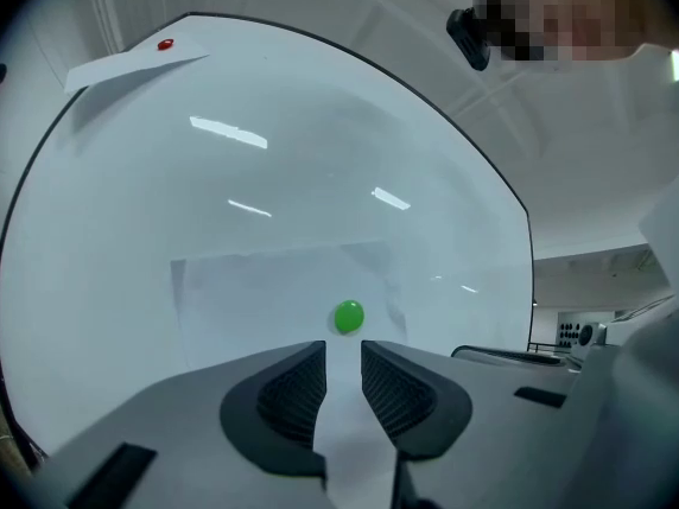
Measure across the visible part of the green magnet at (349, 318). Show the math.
Real size ≈ 3.1 cm
Edges: (349, 300), (349, 332)
Apparent size = 332 − 300 = 32 px
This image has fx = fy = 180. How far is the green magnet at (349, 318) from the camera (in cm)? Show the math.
Distance from the camera = focal length × real size / apparent size = 180 × 3.1 / 32 = 17.4 cm
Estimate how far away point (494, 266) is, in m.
0.312
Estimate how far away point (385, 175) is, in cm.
21.3
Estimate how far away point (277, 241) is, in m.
0.150
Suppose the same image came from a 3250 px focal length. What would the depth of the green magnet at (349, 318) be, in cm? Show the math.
Distance from the camera = focal length × real size / apparent size = 3250 × 3.1 / 32 = 314.8 cm
